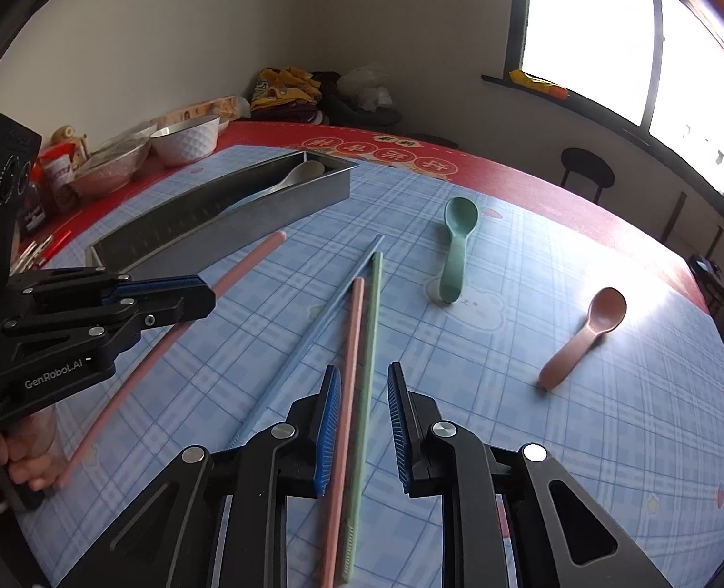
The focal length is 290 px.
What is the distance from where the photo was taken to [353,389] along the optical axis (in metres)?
0.15

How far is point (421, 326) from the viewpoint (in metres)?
0.19

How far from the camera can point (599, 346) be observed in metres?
0.18

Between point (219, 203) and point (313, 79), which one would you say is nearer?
point (219, 203)

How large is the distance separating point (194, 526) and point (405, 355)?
14.9 centimetres

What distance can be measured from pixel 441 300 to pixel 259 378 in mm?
136

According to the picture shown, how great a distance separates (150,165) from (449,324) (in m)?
0.63

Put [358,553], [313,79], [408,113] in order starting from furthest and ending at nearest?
[408,113], [313,79], [358,553]

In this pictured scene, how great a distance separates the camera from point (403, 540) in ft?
0.32

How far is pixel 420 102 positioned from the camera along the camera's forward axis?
1.06 m

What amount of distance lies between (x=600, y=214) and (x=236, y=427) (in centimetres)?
60.2

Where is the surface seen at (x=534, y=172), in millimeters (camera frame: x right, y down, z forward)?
(724, -518, 1013)

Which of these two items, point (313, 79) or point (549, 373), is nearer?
point (549, 373)

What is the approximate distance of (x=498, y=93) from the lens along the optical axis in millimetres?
890

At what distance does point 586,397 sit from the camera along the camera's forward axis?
0.15 metres

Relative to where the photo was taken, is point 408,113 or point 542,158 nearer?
point 542,158

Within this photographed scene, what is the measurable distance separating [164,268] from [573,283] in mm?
366

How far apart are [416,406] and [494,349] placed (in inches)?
4.52

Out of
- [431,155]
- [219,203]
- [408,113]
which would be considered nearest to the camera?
[219,203]

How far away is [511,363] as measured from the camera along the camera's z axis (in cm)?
17.2

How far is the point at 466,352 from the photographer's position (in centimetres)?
17.8

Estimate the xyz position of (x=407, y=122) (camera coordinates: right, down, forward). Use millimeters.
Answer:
(203, -766, 1147)

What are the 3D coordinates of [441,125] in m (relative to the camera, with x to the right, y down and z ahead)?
(0.342, -0.728, 1.089)
